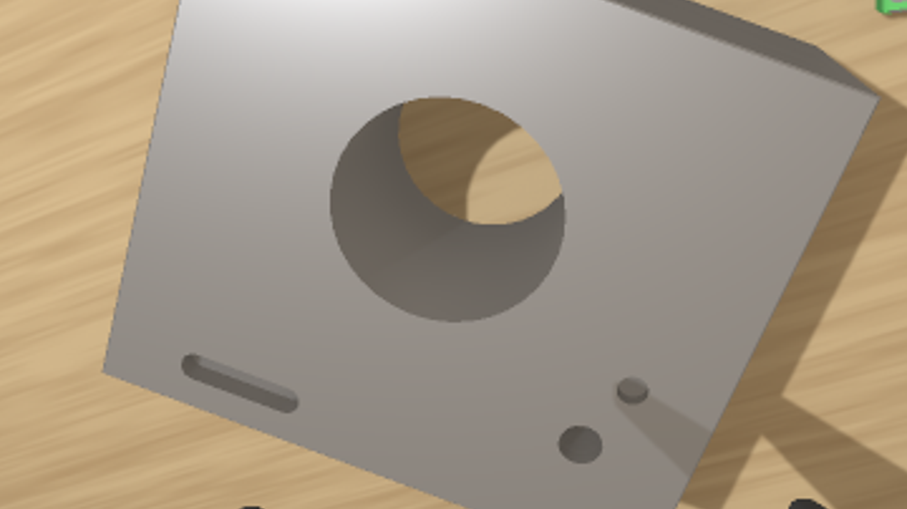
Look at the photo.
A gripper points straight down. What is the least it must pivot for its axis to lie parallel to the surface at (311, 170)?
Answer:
~90 deg
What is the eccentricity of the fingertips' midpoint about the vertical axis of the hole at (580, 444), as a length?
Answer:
~54 mm
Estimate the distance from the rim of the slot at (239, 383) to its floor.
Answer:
~6 mm
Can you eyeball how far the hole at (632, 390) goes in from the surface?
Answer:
~3 mm
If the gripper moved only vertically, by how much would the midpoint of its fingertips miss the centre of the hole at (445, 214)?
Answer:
~27 mm
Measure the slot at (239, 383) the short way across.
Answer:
~7 mm
